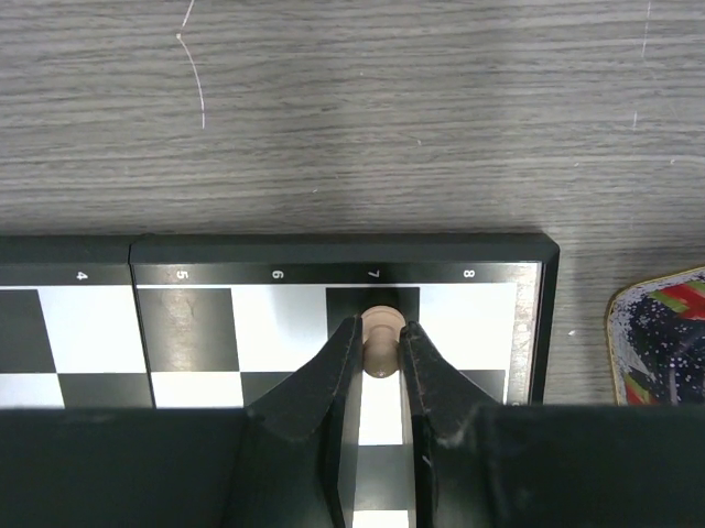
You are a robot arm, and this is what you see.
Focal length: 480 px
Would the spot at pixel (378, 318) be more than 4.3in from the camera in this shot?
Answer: yes
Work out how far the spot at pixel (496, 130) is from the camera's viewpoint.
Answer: The spot at pixel (496, 130) sits about 6.2in away.
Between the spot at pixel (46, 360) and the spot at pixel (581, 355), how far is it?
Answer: They're about 7.8in apart.
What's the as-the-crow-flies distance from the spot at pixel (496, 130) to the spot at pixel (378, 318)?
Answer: roughly 2.9in
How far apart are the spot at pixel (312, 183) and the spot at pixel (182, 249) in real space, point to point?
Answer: They're about 1.9in apart.
